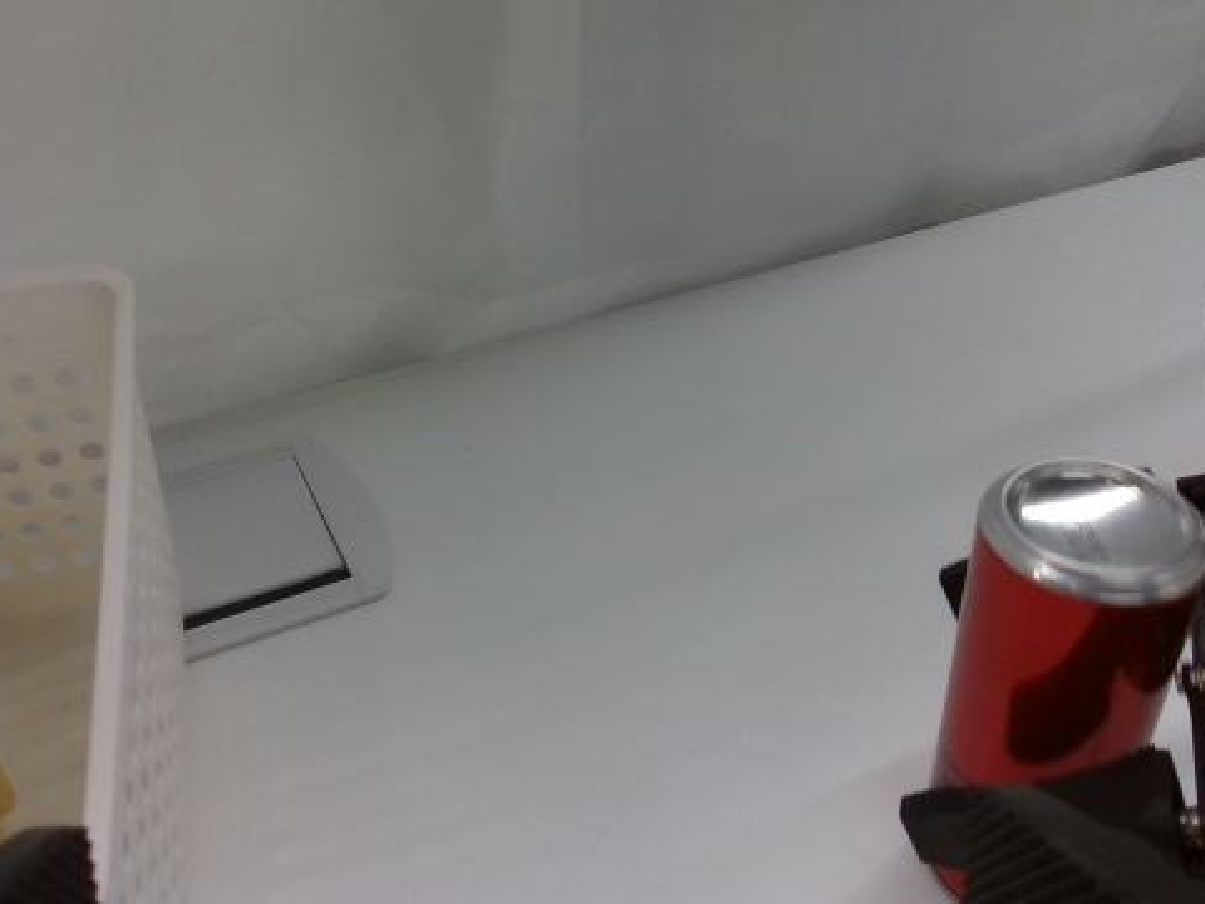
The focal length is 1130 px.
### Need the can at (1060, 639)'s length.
Somewhere around 3.3 in.

